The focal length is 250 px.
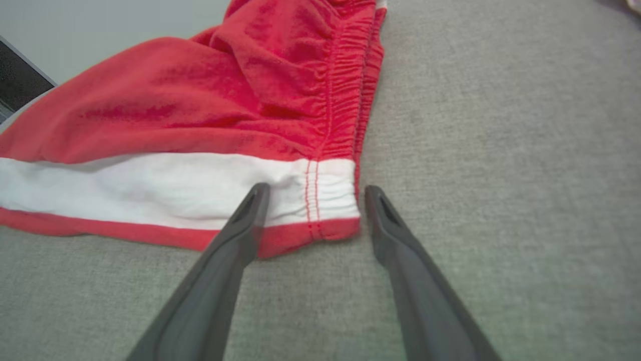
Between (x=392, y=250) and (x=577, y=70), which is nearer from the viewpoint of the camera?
(x=392, y=250)

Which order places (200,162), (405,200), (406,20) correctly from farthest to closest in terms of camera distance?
(406,20) > (200,162) > (405,200)

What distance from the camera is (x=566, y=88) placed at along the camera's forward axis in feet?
0.35

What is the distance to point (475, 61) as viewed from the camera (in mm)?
132

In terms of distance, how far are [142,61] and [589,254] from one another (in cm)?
20.9

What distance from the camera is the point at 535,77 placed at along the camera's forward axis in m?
0.12

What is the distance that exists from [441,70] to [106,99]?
7.11 inches

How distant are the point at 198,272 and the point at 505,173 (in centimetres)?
11.3

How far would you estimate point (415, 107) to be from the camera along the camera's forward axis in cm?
12.4

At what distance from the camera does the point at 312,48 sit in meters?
0.13

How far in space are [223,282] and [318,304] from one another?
3.7 centimetres

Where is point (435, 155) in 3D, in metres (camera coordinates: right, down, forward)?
(0.051, -0.009, 0.105)

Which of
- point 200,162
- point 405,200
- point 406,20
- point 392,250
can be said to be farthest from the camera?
point 406,20

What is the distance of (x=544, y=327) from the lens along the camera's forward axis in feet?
0.22

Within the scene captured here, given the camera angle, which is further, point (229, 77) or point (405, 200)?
point (229, 77)

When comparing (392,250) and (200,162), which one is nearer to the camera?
(392,250)

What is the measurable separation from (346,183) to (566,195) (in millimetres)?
79

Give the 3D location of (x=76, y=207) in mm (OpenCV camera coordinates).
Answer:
(-141, 18, 138)

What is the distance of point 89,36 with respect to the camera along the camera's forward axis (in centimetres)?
65.7

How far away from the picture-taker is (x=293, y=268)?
96mm

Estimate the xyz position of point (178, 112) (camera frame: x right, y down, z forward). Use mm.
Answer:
(-71, -33, 123)

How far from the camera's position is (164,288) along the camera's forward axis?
10.8cm

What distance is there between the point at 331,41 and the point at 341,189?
8.5 cm
